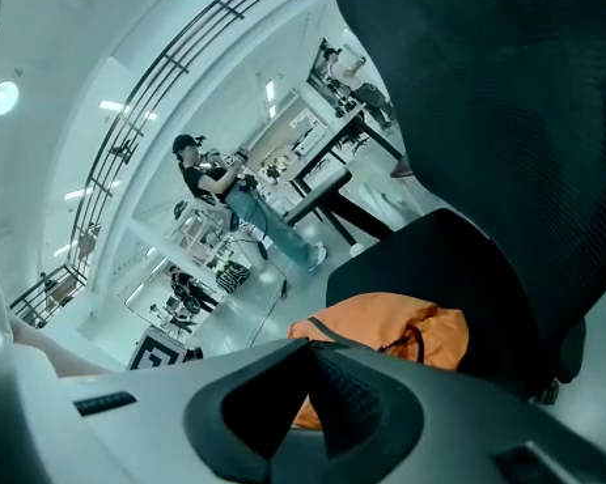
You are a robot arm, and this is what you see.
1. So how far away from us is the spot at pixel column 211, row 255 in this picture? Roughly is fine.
approximately 366 centimetres
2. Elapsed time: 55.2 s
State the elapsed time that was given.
55.2 s
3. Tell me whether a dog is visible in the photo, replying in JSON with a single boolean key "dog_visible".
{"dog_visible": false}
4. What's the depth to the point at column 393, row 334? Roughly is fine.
approximately 27 centimetres
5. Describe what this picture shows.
A tilted wide-angle view from a gripper shows an orange fabric item on a black chair, with several people and tables in a bright indoor space behind it.
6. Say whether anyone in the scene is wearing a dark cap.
Yes, a person standing in the room is wearing a dark cap.
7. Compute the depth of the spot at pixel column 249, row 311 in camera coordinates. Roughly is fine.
approximately 229 centimetres
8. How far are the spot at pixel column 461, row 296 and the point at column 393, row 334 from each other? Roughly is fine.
approximately 17 centimetres
